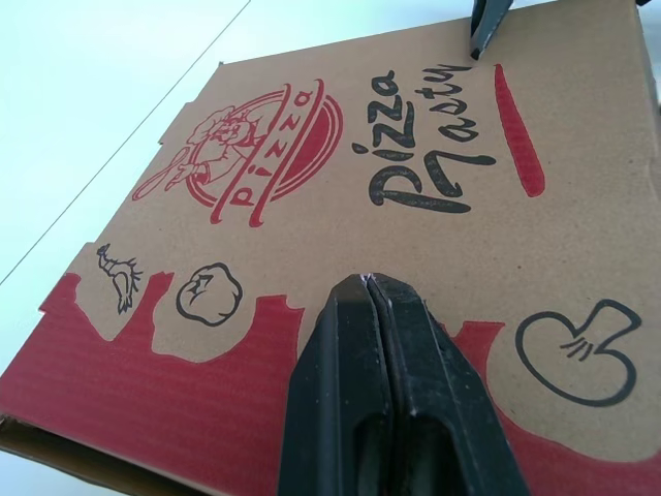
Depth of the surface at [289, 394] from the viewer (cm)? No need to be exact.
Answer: approximately 6 centimeters
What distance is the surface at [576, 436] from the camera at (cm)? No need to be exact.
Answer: approximately 7 centimeters
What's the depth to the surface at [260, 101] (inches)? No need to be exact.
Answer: approximately 7 inches
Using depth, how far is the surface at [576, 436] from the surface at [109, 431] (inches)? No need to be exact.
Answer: approximately 4 inches
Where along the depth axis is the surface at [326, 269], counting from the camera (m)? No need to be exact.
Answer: approximately 0.11 meters
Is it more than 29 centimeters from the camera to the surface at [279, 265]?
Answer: no
